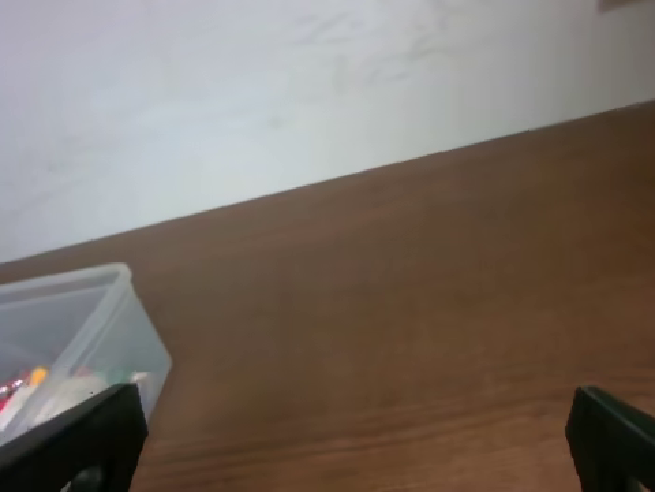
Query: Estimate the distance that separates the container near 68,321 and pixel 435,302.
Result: approx 0.309 m
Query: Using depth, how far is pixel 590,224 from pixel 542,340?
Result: ~0.152 m
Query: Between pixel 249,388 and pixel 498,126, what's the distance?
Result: 0.463 m
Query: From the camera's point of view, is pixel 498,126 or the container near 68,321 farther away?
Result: Pixel 498,126 is further.
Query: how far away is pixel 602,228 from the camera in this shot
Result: I'd estimate 0.376 m.
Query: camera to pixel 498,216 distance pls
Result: It's about 0.437 m away.
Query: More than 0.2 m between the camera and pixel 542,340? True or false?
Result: true
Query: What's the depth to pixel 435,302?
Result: 0.360 m.
